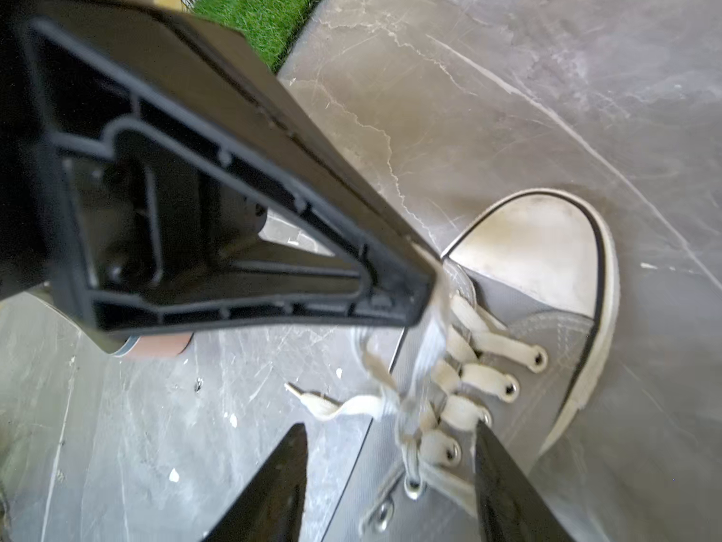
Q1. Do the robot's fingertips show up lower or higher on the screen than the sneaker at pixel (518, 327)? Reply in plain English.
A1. The robot's fingertips are lower in the photo.

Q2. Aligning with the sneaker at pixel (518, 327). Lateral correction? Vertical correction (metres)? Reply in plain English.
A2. 0.056 metres right and 0.001 metres up, then it's aligned.

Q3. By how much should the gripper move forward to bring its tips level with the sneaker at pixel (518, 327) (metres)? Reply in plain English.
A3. Around 0.048 metres forward.

